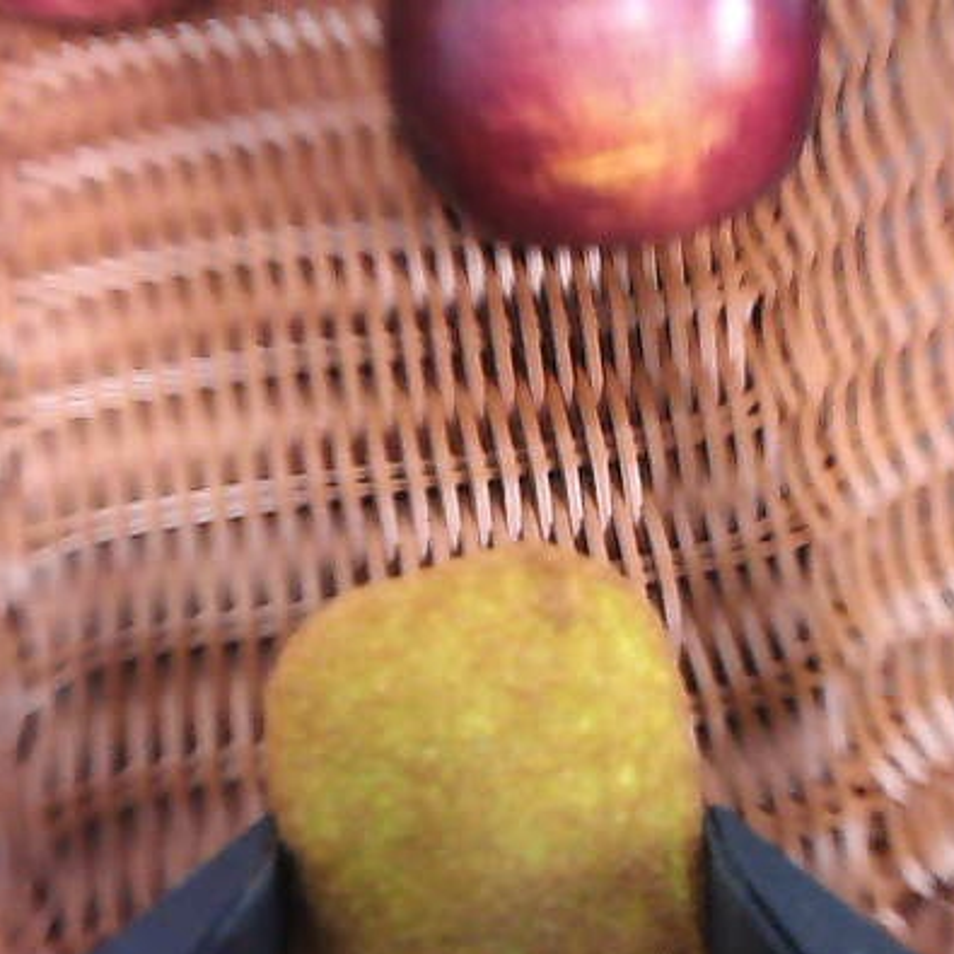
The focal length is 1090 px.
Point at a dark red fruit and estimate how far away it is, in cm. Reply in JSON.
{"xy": [605, 97], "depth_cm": 15.1}
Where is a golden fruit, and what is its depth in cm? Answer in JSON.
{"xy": [493, 870], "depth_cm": 10.4}
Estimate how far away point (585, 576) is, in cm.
12.1
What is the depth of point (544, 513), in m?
0.190
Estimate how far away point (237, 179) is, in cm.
20.0
